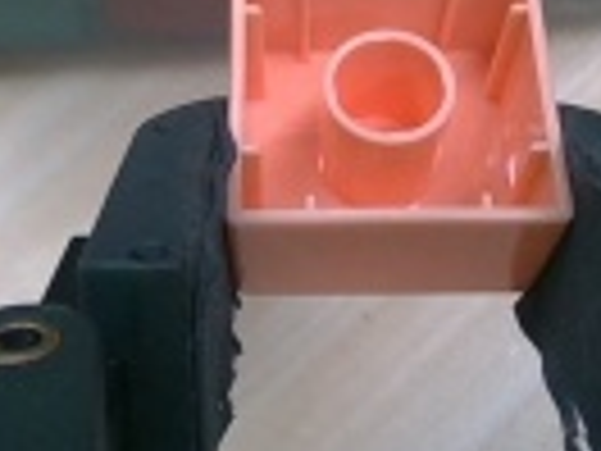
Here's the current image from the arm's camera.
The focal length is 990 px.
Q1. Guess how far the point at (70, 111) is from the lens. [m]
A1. 0.183 m, roughly.

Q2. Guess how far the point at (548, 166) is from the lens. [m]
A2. 0.093 m, roughly.

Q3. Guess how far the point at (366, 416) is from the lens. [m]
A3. 0.160 m, roughly.

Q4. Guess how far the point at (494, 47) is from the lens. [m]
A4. 0.112 m, roughly.

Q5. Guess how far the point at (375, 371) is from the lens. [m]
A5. 0.163 m, roughly.

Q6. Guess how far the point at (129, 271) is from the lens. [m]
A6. 0.073 m, roughly.

